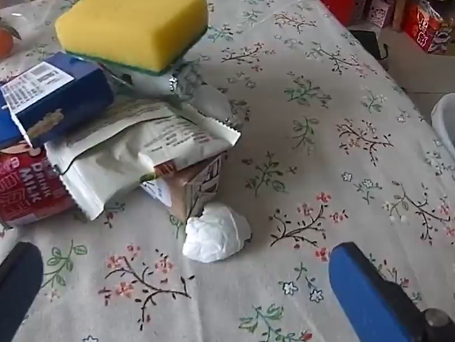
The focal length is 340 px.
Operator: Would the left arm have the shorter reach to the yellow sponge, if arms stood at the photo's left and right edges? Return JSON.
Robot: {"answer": "yes"}
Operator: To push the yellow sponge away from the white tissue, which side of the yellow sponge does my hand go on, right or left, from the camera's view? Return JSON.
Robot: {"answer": "right"}
